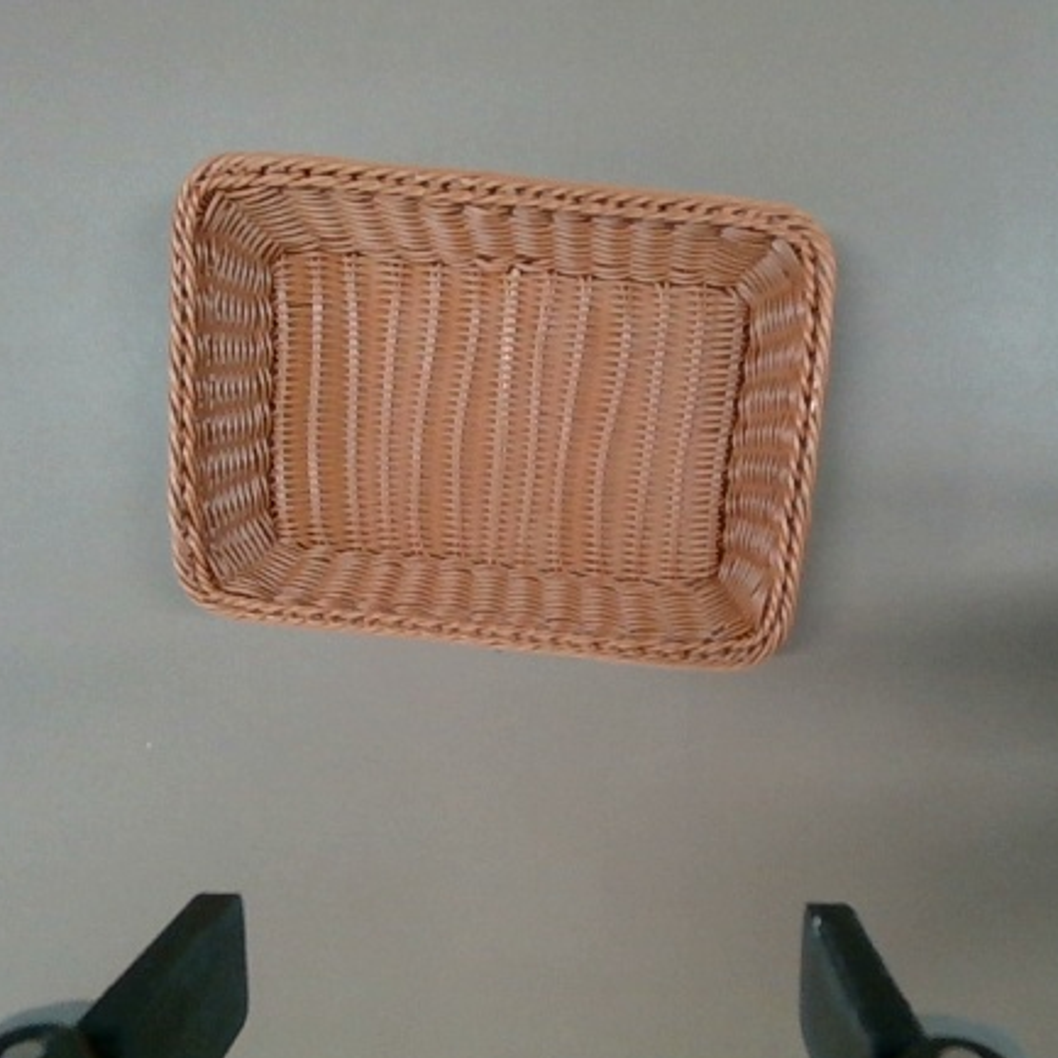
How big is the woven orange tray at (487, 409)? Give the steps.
Real size ~ 34.3 cm
Edges: (174, 379), (815, 442)
Apparent size = sqrt((815 - 174)**2 + (442 - 379)**2) = 644 px
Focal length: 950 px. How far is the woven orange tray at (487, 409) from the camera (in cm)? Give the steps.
Depth = focal length * real size / apparent size = 950 * 34.3 / 644 = 50.6 cm
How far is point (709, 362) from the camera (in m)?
0.549
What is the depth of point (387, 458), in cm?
56.5
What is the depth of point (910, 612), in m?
0.581
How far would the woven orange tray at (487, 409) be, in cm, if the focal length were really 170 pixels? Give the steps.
Depth = focal length * real size / apparent size = 170 * 34.3 / 644 = 9.1 cm
